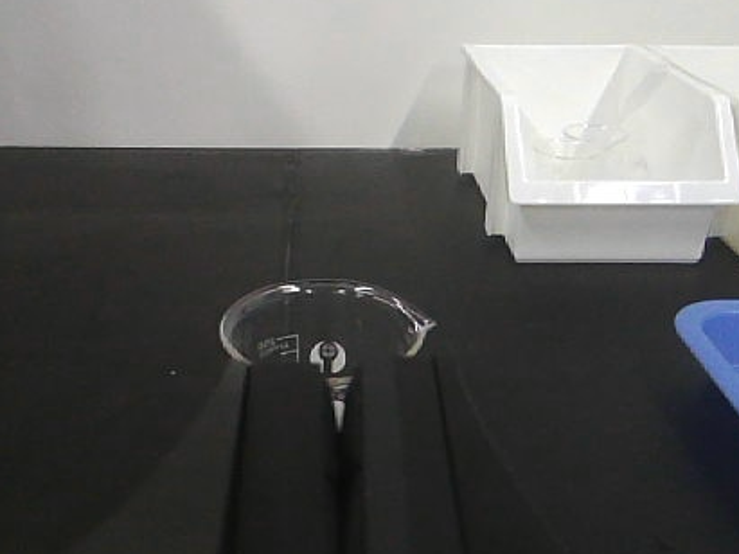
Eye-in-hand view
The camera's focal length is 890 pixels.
Question: distance the spot at (554, 205) and the spot at (216, 542)
[1] 34.1 cm [2] 52.7 cm [3] 81.4 cm
Answer: [2]

Question: Where along the depth axis is the spot at (405, 464), counting from the camera?
[1] 3.3 cm [2] 9.3 cm [3] 15.7 cm [4] 5.6 cm
Answer: [2]

Question: Please tell me the depth of the spot at (47, 159) as seen from the camera.
[1] 122.1 cm [2] 79.6 cm
Answer: [2]

Question: please estimate depth for the spot at (637, 173)
[1] 97.9 cm [2] 67.6 cm
Answer: [2]

Question: I'm trying to figure out if the spot at (554, 205) or the spot at (610, 520) is closer to the camera. Which?
[1] the spot at (610, 520) [2] the spot at (554, 205)
Answer: [1]

Question: As seen in the photo, which lies farther from the camera: the spot at (216, 542) or the spot at (709, 168)?
[1] the spot at (709, 168) [2] the spot at (216, 542)
Answer: [1]

